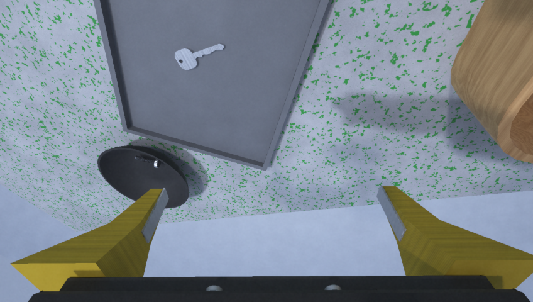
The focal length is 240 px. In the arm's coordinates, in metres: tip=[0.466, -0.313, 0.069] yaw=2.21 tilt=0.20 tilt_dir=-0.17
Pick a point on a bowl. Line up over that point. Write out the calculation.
Bowl: at (142, 173)
Going straight down, the gripper lands at: (294, 59)
Error right in the image: about -0.235 m
Error up in the image: about -0.197 m
Image right, in the arm's axes = (cos(yaw), sin(yaw)) = (cos(2.21), sin(2.21)) = (-0.597, 0.803)
Image up, in the arm's axes = (-sin(yaw), cos(yaw)) = (-0.803, -0.597)
Move = error right * image right + error up * image up = -0.235 * (-0.597, 0.803) + (-0.197) * (-0.803, -0.597) = (0.298, -0.071) m
Target = tip + move = (0.466, -0.313) + (0.298, -0.071) = (0.764, -0.384) m
Distance to move = sqrt(0.298^2 + (-0.071)^2) = 0.306 m
Lined up before moving (within 0.02 m)? 0.306 >= 0.02, so no
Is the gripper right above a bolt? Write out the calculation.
Bolt: at (150, 160)
Going straight down, the gripper lands at: (294, 59)
Error right in the image: about -0.201 m
Error up in the image: about -0.153 m
Image right, in the arm's axes = (cos(yaw), sin(yaw)) = (cos(2.21), sin(2.21)) = (-0.597, 0.803)
Image up, in the arm's axes = (-sin(yaw), cos(yaw)) = (-0.803, -0.597)
Move = error right * image right + error up * image up = -0.201 * (-0.597, 0.803) + (-0.153) * (-0.803, -0.597) = (0.243, -0.070) m
Target = tip + move = (0.466, -0.313) + (0.243, -0.070) = (0.709, -0.383) m
Distance to move = sqrt(0.243^2 + (-0.070)^2) = 0.253 m
Lined up (within 0.02 m)? 0.253 >= 0.02, so no
